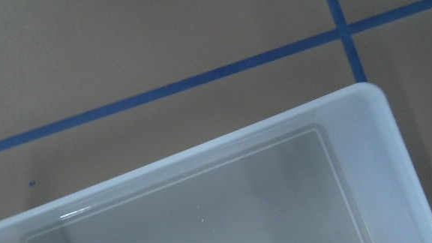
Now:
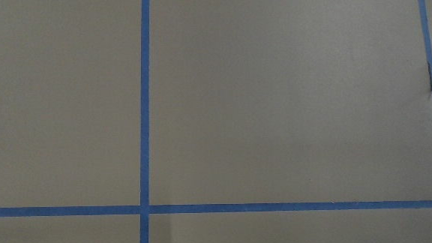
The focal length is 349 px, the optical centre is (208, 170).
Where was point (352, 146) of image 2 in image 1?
out of view
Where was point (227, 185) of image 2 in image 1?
out of view
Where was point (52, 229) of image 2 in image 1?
[247, 87]
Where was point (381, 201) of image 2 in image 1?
out of view
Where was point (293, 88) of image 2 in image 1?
out of view
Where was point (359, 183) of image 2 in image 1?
out of view
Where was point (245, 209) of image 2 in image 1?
out of view
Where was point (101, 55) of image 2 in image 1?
out of view
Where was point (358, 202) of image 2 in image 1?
out of view
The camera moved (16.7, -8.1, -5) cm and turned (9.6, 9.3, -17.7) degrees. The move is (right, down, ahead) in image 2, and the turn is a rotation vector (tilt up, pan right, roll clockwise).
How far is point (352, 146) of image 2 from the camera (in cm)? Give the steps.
Match in image 1: out of view, so can't triangulate
Depth by eye ≈ 45.2 cm
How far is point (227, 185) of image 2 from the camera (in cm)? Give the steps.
Match in image 1: out of view, so can't triangulate
Depth by eye ≈ 41.8 cm
